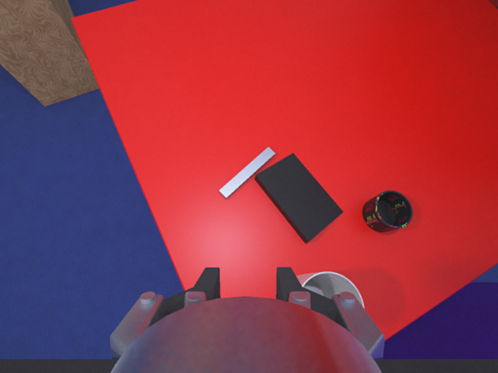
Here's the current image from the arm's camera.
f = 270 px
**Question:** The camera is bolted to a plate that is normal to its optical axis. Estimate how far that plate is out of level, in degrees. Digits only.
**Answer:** 19

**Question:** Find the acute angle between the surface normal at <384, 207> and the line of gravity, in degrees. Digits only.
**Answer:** 0

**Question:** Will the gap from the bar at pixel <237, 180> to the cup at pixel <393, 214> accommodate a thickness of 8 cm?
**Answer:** Yes

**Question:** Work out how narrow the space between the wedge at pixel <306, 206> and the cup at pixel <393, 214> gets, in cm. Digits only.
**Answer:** 3

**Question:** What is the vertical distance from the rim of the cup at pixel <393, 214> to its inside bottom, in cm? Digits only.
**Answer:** 4

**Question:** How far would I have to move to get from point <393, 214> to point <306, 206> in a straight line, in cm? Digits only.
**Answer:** 15

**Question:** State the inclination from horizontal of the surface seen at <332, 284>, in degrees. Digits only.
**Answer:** 89

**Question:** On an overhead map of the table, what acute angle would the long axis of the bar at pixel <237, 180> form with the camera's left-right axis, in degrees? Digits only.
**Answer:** 45

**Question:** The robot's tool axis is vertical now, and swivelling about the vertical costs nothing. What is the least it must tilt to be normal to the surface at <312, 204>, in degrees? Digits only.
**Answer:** 13

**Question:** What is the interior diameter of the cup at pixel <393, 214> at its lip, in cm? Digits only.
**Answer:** 5

